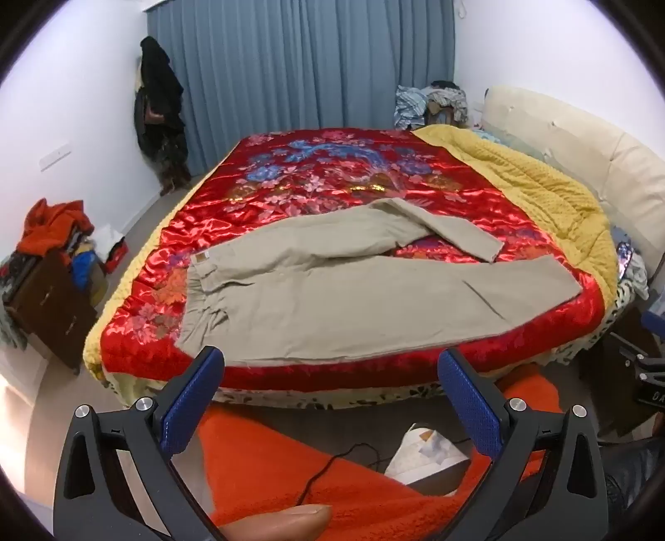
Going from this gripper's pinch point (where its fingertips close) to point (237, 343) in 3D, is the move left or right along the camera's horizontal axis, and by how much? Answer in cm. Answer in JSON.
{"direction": "left", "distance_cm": 15.1}

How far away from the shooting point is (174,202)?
2.11m

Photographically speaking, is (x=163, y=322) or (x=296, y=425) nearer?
(x=163, y=322)

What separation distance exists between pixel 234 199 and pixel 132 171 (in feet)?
6.30

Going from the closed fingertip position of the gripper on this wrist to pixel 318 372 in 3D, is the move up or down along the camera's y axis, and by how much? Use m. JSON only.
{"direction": "down", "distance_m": 0.125}

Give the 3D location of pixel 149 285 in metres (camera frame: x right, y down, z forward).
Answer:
(-0.458, 0.029, 0.536)

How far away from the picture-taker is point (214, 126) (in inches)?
84.71

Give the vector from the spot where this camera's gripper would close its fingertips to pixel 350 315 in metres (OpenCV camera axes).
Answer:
(0.038, 0.036, 0.310)

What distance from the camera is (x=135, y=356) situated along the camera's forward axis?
39.1 centimetres

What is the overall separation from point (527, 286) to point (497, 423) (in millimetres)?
567

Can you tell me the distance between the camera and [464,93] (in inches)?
72.82

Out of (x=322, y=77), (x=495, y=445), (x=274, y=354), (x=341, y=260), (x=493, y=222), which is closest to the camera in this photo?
(x=495, y=445)

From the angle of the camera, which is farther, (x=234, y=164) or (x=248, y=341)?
(x=234, y=164)

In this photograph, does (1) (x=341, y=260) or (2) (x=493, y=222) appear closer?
(1) (x=341, y=260)

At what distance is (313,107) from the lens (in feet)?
7.05

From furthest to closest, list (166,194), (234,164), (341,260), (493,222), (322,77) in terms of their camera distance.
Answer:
(166,194) > (322,77) > (234,164) > (493,222) > (341,260)

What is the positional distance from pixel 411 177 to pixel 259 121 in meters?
1.97

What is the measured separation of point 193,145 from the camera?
7.457 ft

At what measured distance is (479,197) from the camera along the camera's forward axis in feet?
2.62

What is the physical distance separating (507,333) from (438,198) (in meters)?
0.56

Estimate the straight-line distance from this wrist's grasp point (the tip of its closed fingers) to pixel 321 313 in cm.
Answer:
31.5

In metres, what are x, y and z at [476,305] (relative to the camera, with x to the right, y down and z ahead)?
(0.291, 0.062, 0.443)

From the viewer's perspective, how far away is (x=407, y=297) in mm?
470

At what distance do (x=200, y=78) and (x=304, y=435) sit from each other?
117.68 inches

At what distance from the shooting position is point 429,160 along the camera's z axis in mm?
1087

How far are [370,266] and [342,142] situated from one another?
111.0cm

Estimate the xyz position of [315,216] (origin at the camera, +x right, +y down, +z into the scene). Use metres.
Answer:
(-0.037, -0.158, 0.689)
